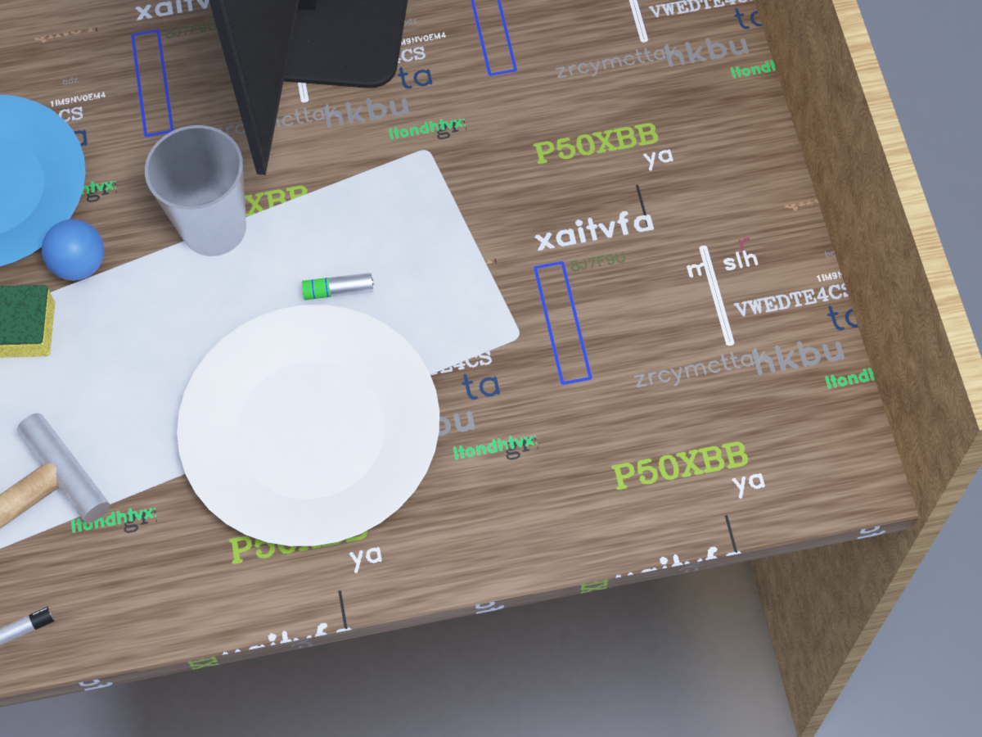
[request] Tell me the distance from the viewpoint to the plate at pixel (308, 425). Report lengths in m.
[reply] 1.58
[request] camera to pixel (235, 236) distance pls
Report lengths in m.
[reply] 1.64
[request] Please report the distance between the lens and pixel (686, 136). Report lengths in m.
[reply] 1.70
[request] Quick one: depth of the cup at pixel (200, 180) (m)?
[reply] 1.65
[request] i need the depth for the battery at pixel (337, 286)
Report lengths in m.
[reply] 1.62
[request] For this image, determine the depth of the ball at pixel (73, 250). Report lengths in m.
[reply] 1.61
[request] Could you tell me how far apart pixel (614, 488) and pixel (137, 271) really are (m)?
[reply] 0.50
[request] Are the camera and pixel (322, 11) separated by more than 4 metres? (Y/N)
[reply] N.
